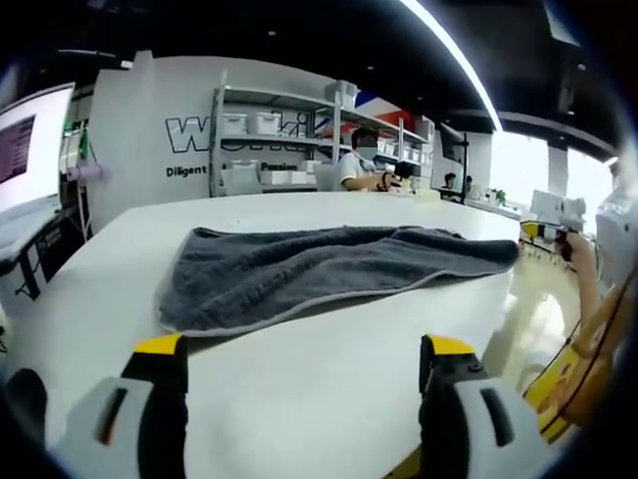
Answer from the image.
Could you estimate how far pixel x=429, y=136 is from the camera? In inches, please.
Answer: 183.1 in.
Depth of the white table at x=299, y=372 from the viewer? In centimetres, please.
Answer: 17.6 cm.
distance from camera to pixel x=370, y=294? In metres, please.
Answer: 0.304 m.
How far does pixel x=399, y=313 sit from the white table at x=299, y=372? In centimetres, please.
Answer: 15.9 cm.
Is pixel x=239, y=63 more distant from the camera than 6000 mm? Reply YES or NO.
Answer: NO.
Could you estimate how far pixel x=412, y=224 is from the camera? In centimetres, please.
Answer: 77.3 cm.
